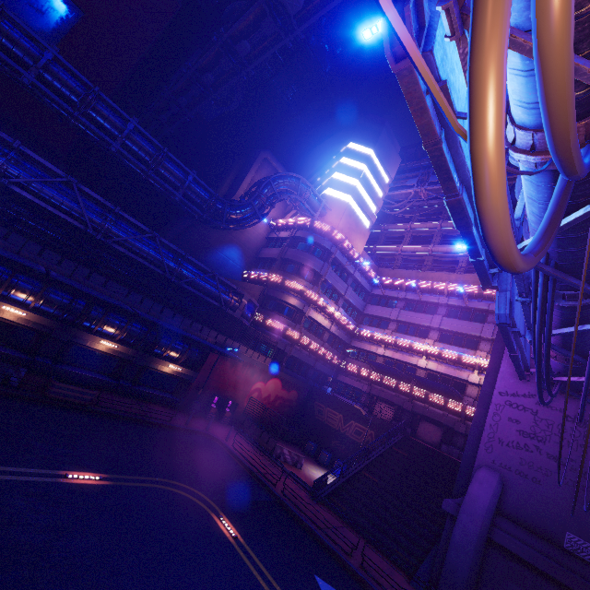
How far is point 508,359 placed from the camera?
53.4 ft

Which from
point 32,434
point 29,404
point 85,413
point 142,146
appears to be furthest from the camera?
point 142,146

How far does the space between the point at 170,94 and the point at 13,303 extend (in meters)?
21.5

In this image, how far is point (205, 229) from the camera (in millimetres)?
32656

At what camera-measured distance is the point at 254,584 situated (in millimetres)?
9398

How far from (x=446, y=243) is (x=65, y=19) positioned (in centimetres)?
5036

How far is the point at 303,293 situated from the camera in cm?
3169

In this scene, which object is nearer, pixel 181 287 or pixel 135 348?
pixel 135 348

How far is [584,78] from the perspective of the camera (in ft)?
11.1

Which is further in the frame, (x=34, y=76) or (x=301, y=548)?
(x=34, y=76)

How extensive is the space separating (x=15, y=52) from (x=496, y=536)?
115 feet

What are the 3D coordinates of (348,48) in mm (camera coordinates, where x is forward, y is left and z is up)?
(61688, -11084, 51567)

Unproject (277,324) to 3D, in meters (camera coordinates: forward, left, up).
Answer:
(30.36, 1.76, -2.99)

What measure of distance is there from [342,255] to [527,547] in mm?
28098

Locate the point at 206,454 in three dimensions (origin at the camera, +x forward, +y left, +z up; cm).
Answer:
(1777, 530, -963)

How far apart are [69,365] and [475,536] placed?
23.6 metres

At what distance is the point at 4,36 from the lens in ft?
53.6

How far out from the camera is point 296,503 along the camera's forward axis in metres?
16.3

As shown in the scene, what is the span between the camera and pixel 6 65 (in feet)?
55.8

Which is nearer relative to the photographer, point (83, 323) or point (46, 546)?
point (46, 546)

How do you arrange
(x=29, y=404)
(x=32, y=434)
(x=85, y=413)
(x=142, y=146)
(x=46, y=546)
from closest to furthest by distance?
1. (x=46, y=546)
2. (x=32, y=434)
3. (x=29, y=404)
4. (x=85, y=413)
5. (x=142, y=146)

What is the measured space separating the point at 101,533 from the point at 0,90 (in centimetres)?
3201

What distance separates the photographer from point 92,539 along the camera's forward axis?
8242 mm
